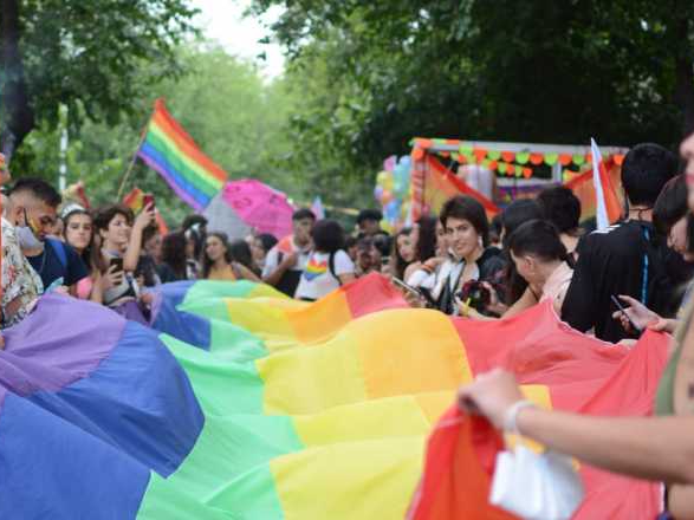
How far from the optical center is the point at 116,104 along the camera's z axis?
1826 centimetres

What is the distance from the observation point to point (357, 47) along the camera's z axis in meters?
24.7

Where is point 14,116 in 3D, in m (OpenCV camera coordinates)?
(-3.53, -1.53, 15.89)

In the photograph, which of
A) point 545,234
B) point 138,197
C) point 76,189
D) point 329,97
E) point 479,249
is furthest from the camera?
point 329,97

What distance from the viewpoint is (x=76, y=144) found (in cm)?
3014

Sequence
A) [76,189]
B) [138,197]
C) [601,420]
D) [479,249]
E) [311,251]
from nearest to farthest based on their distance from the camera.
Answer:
[601,420] < [479,249] < [76,189] < [311,251] < [138,197]

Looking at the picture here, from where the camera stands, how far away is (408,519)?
3300 mm

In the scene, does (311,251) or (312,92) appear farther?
(312,92)

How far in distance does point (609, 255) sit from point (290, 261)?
36.8ft

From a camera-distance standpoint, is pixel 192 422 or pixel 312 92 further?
pixel 312 92

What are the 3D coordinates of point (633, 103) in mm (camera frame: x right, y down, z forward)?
(4231, -2322, 22722)

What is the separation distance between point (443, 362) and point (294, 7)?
42.1 feet

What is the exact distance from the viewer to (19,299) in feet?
26.4

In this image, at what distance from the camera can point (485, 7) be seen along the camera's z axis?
64.1 feet

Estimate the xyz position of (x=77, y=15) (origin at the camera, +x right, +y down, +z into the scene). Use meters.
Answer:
(-3.18, -2.88, 17.69)

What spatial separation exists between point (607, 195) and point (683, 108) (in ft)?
27.7

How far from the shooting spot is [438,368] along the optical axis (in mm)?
9053

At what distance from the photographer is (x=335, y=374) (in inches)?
381

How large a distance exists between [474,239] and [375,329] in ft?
2.99

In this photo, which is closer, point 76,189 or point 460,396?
point 460,396

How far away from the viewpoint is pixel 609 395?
6.05 metres

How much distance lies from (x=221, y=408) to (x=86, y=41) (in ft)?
29.1

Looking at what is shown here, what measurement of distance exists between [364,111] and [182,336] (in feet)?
44.4
